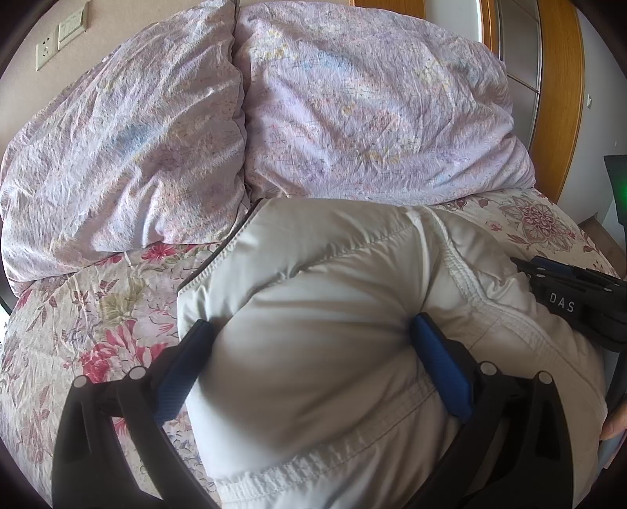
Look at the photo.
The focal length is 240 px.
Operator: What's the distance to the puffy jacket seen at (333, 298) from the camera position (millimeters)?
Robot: 98 millimeters.
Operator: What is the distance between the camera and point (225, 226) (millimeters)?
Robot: 259 millimeters.
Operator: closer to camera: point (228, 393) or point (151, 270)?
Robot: Point (228, 393).
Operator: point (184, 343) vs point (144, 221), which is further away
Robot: Point (144, 221).
